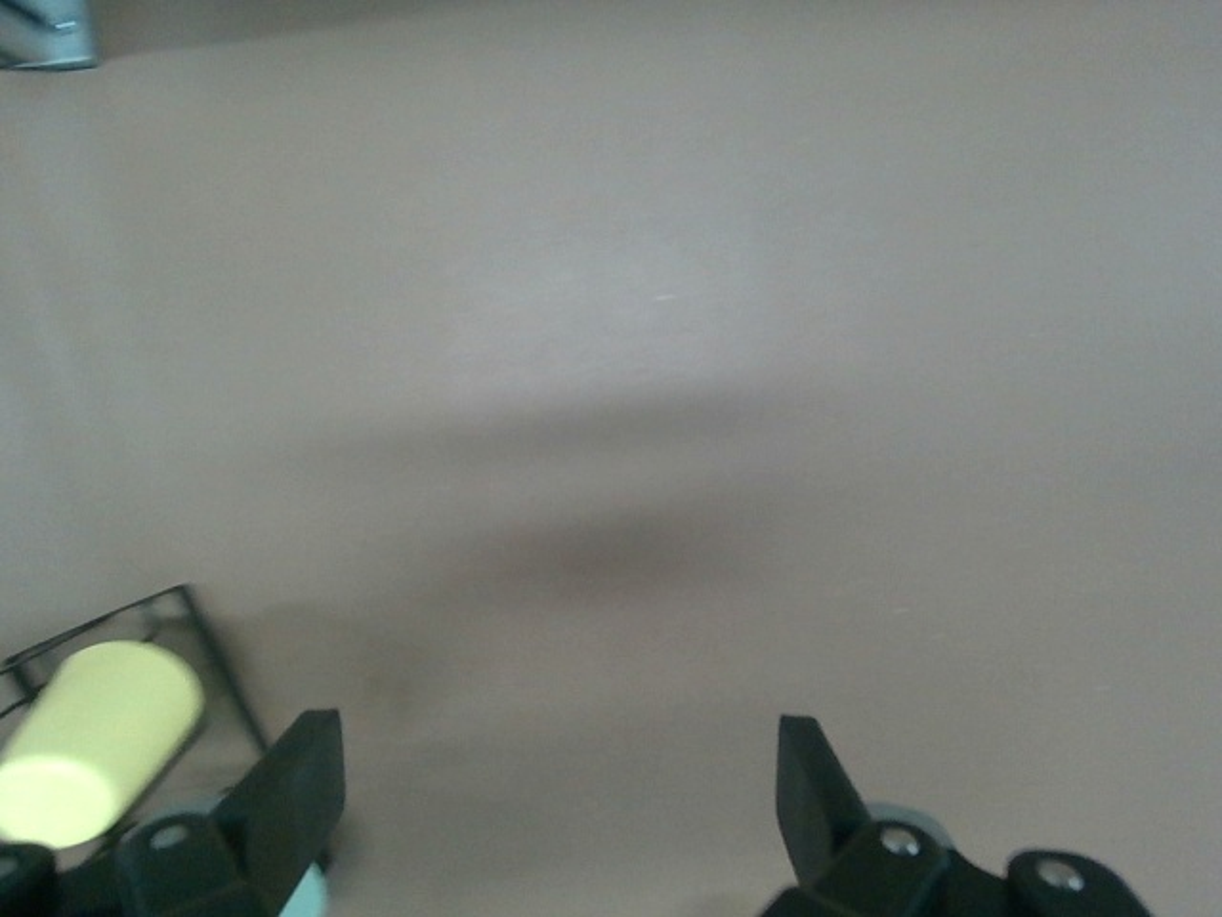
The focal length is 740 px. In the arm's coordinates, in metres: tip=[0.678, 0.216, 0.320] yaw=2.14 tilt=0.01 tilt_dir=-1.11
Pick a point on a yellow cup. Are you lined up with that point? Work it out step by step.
Yellow cup: pixel (98, 746)
Spot straight below the gripper: (600, 496)
Offset right in the picture ~ -0.241 m
Offset up in the picture ~ -0.095 m
Picture right, in the arm's axes = (cos(yaw), sin(yaw)) = (cos(2.14), sin(2.14)) = (-0.539, 0.842)
Picture up, in the arm's axes = (-sin(yaw), cos(yaw)) = (-0.842, -0.539)
Move = offset right * picture right + offset up * picture up = -0.241 * (-0.539, 0.842) + (-0.095) * (-0.842, -0.539) = (0.210, -0.152) m
Goal = tip + move = (0.678, 0.216) + (0.210, -0.152) = (0.888, 0.064) m
Length of the move = sqrt(0.210**2 + (-0.152)**2) = 0.259 m
Lined up (within 0.02 m)? 0.259 >= 0.02, so no
